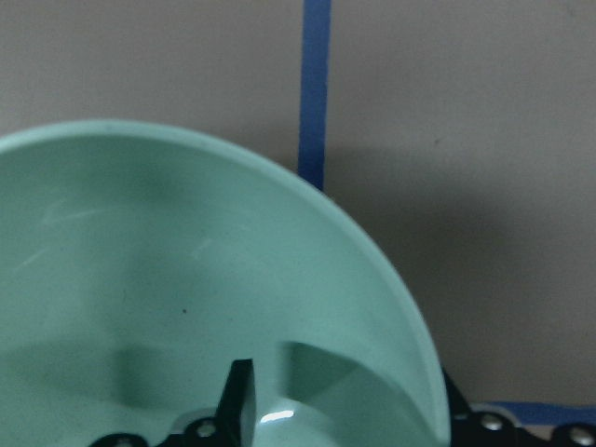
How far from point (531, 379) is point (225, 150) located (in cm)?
14.7

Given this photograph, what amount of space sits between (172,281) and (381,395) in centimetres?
8.6

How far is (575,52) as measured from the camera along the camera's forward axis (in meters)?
0.15

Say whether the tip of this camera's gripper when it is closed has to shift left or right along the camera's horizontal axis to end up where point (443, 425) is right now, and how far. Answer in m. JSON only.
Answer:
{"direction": "right", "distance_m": 0.028}

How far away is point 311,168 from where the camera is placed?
6.32 inches

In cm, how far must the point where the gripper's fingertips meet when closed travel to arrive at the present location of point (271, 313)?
3.4

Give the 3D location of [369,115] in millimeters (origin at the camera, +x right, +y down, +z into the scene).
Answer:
(25, -40, 157)

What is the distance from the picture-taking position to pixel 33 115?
0.528 feet

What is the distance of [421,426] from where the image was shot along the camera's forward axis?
0.434 ft

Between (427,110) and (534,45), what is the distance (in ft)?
0.14

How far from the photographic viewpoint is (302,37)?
15.4 cm

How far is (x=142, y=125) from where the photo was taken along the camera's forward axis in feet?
0.53

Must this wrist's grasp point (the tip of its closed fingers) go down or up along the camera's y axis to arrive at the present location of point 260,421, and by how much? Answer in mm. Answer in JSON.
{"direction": "down", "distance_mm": 19}

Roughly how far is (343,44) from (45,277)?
133mm

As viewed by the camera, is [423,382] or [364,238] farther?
[364,238]

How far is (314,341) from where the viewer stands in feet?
0.53

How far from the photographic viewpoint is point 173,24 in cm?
15.5

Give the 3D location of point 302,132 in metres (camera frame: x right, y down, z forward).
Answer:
(0.001, -0.034, 0.159)

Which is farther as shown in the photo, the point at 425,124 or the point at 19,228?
the point at 425,124

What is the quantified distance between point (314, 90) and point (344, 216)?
4.7cm

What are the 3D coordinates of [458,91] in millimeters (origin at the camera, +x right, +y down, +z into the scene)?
(57, -48, 155)

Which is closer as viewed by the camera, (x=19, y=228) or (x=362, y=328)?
(x=19, y=228)

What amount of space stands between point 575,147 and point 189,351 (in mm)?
163

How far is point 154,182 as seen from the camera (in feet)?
0.46

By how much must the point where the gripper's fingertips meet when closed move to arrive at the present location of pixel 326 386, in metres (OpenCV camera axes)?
(-0.003, 0.003, 0.001)
